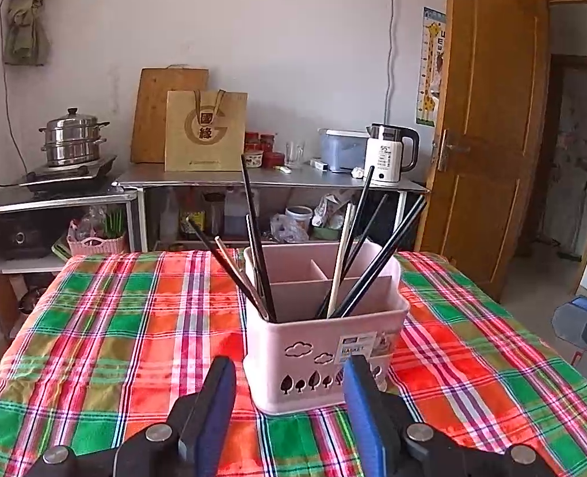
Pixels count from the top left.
**Question:** how much further back is the spot at pixel (183, 46) compared to the spot at pixel (243, 363)
In feet, please. Digits only.
**Answer:** 3.3

**Question:** Is the spot at pixel (475, 130) less than 1.8 ft out from the lens?
**Answer:** No.

**Question:** Which one is more in the foreground, the spot at pixel (29, 175) or the spot at pixel (260, 22)?
**Answer:** spot at pixel (29, 175)

**Question:** Let me know whether the spot at pixel (84, 193) is farther from the camera than 6.1 ft.
**Answer:** No.

